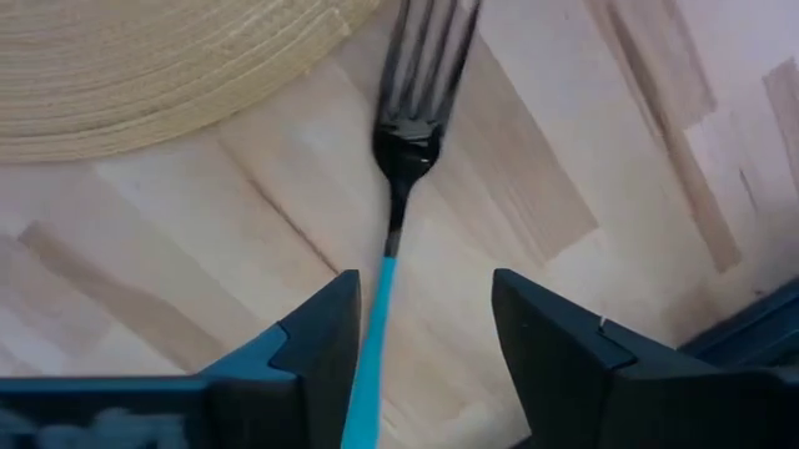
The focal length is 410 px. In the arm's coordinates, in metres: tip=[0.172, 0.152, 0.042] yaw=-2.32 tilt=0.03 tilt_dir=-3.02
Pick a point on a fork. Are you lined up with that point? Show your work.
Fork: at (400, 164)
Spot straight below the gripper: (420, 217)
Error right in the image ≈ -0.008 m
Error up in the image ≈ 0.022 m
Image right, in the arm's axes = (cos(yaw), sin(yaw)) = (cos(-2.32), sin(-2.32)) = (-0.681, -0.732)
Image up, in the arm's axes = (-sin(yaw), cos(yaw)) = (0.732, -0.681)
Move = error right * image right + error up * image up = -0.008 * (-0.681, -0.732) + 0.022 * (0.732, -0.681) = (0.022, -0.009) m
Target = tip + move = (0.172, 0.152) + (0.022, -0.009) = (0.194, 0.143) m
Length of the move = sqrt(0.022^2 + (-0.009)^2) = 0.024 m
Lined up (within 0.02 m)? 0.024 >= 0.02, so no
